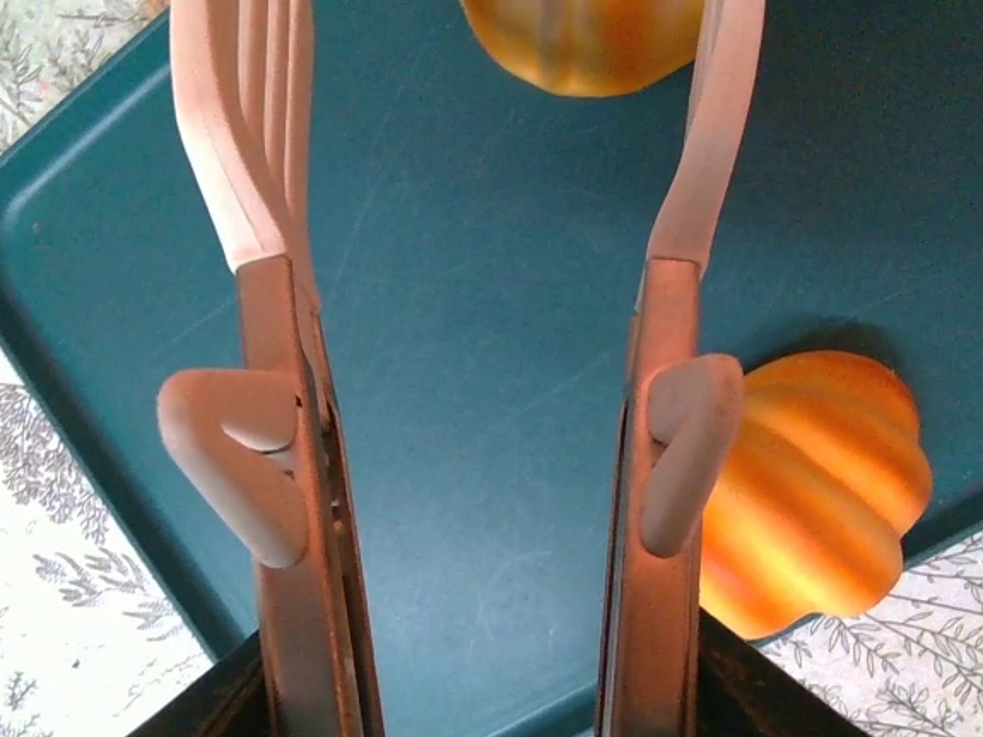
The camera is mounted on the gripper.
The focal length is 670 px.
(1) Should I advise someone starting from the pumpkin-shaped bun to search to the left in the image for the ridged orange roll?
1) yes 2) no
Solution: 2
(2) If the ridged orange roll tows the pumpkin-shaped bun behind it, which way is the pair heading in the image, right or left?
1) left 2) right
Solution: 2
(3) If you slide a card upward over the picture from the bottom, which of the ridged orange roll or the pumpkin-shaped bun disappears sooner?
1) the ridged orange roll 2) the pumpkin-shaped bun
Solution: 1
